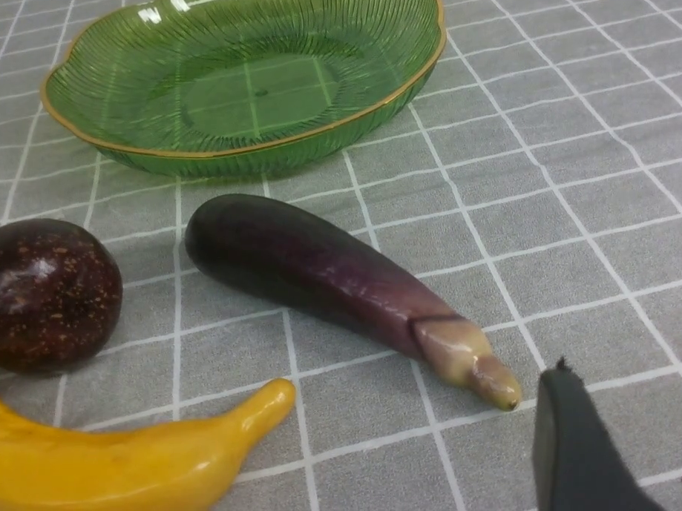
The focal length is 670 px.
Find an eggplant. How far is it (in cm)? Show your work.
Position in the image: (261, 245)
Endpoints: (346, 329), (380, 254)
Size in pixels = sqrt((380 - 346)^2 + (329 - 254)^2) = 82 px
True size ≈ 3.3 cm
Depth = focal length * true size / size in pixels = 670 * 3.3 / 82 = 27.0 cm
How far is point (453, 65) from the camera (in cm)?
44.3
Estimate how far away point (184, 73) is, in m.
0.477
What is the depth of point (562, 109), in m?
0.390
